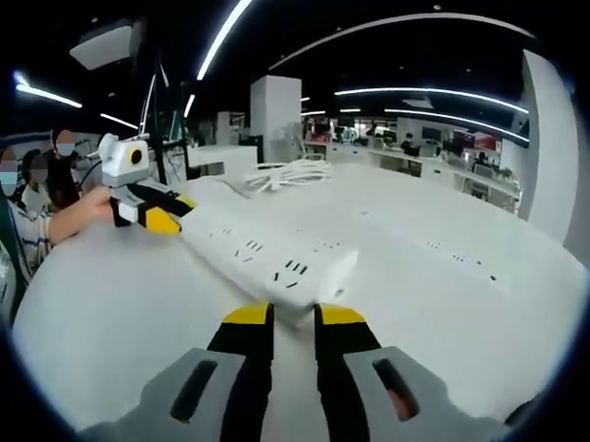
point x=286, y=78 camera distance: 395 centimetres
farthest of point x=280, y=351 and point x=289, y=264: Point x=289, y=264
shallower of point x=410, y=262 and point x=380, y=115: Point x=410, y=262
